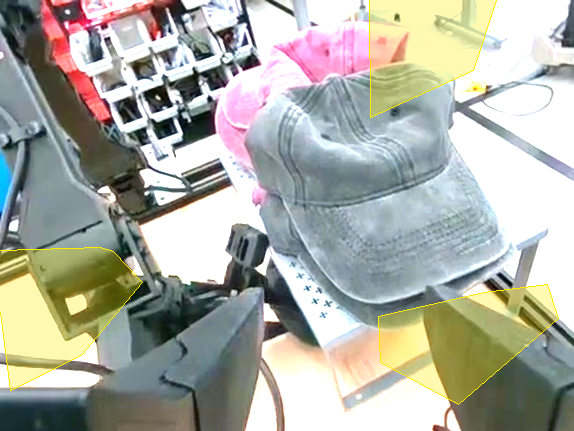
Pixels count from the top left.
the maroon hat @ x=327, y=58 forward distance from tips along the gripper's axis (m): 0.382
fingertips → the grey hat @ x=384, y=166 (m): 0.199
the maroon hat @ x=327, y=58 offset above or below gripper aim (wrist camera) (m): 0.076 up
